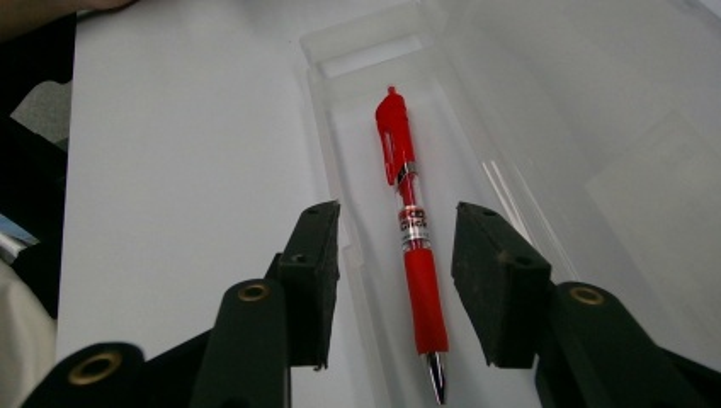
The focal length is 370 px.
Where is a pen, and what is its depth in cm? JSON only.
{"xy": [391, 116], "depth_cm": 18.8}
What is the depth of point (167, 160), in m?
0.22
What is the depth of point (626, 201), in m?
0.15
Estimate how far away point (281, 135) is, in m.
0.21
